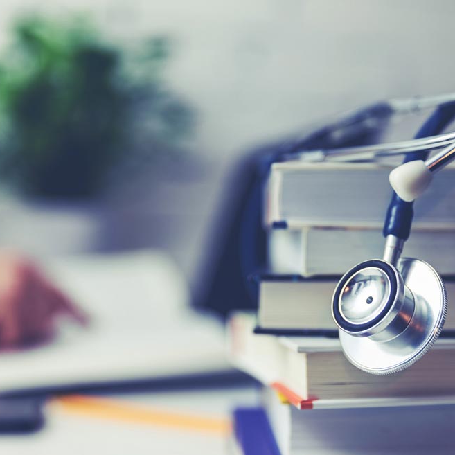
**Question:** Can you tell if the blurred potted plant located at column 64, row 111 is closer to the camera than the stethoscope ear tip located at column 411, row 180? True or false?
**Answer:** False.

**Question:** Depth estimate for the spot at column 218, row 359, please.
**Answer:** 55.3 centimetres.

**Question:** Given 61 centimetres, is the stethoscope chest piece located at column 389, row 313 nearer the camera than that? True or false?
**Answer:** True.

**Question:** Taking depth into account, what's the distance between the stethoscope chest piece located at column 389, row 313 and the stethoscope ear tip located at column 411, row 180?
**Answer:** 4.7 centimetres.

